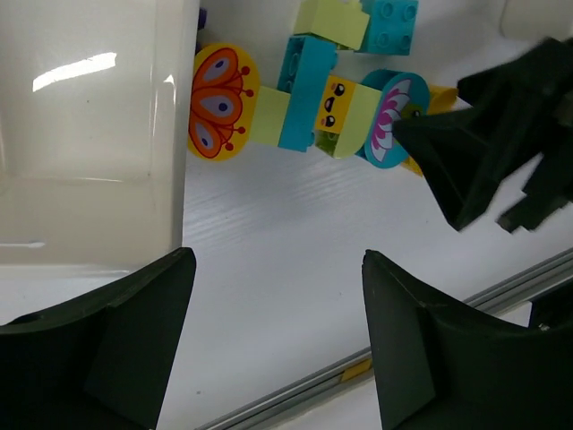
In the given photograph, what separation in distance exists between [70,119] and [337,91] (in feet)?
0.507

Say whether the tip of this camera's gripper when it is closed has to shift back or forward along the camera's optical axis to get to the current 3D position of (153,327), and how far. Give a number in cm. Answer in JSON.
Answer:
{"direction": "back", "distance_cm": 4.1}

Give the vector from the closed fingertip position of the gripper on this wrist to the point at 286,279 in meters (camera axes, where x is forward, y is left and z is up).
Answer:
(0.146, -0.006, -0.034)

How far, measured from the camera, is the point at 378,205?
292 millimetres

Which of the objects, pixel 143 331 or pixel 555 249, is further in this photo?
pixel 555 249

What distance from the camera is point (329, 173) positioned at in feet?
0.869

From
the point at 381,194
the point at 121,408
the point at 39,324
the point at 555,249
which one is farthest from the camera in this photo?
the point at 555,249

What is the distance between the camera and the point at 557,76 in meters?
0.116

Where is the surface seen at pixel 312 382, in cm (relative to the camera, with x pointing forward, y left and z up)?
(36.4, -2.7, -17.1)

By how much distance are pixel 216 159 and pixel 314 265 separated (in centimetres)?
13.6

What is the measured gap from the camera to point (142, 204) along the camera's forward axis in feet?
0.635

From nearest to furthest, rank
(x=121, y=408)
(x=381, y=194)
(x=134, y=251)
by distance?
(x=121, y=408) → (x=134, y=251) → (x=381, y=194)

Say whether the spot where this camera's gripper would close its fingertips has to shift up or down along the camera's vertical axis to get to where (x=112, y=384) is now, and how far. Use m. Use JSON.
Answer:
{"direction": "down", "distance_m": 0.024}

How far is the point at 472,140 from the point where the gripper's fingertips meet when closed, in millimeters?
105

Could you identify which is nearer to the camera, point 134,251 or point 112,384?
point 112,384

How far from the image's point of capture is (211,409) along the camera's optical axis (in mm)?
333

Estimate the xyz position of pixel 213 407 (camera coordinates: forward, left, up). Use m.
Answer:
(0.333, 0.070, -0.180)

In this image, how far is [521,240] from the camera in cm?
37.2

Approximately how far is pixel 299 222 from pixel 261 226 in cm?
3.0

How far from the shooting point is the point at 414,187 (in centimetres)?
29.7

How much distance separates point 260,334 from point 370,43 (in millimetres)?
244

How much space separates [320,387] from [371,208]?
0.206m

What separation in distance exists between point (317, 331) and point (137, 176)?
213 mm

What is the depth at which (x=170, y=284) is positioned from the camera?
0.403ft

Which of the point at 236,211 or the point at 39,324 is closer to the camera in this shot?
the point at 39,324

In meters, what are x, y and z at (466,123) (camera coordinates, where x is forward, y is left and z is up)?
(0.154, -0.079, 0.042)

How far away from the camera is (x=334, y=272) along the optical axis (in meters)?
0.309
